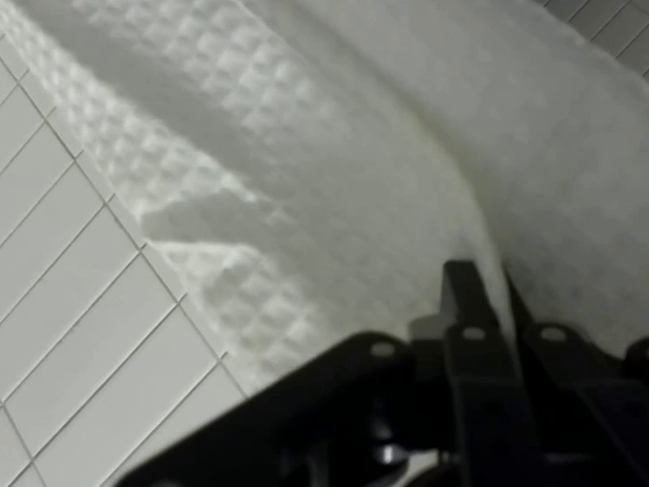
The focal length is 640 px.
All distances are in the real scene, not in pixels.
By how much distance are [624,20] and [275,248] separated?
4.986 ft

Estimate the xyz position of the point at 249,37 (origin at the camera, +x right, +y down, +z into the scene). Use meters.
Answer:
(-0.025, -0.070, 0.216)

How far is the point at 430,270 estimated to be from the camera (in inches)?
7.17

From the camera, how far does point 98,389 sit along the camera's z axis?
0.668 metres

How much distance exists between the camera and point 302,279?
0.188 m

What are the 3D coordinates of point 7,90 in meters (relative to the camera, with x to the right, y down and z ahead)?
(-0.384, -0.186, 0.795)

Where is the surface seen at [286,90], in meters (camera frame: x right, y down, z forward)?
(-0.012, -0.050, 0.209)

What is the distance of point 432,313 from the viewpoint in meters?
0.177

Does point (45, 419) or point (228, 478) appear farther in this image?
point (45, 419)

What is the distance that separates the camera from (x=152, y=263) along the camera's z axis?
665 mm

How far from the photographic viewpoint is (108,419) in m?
0.657

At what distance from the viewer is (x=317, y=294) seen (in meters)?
0.185

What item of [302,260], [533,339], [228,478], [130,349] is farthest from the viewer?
[130,349]

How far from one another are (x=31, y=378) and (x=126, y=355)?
0.128 meters

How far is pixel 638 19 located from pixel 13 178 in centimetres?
134.0

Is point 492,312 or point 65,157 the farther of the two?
point 65,157

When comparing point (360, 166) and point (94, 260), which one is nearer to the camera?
point (360, 166)

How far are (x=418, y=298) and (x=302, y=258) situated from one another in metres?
0.036

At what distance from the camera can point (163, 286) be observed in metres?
0.655

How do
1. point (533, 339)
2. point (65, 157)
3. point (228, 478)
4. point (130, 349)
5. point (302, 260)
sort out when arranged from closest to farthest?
point (228, 478) < point (533, 339) < point (302, 260) < point (130, 349) < point (65, 157)

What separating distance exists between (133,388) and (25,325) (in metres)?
0.165

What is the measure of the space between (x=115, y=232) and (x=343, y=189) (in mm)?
544

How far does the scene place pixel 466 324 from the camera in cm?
12.9
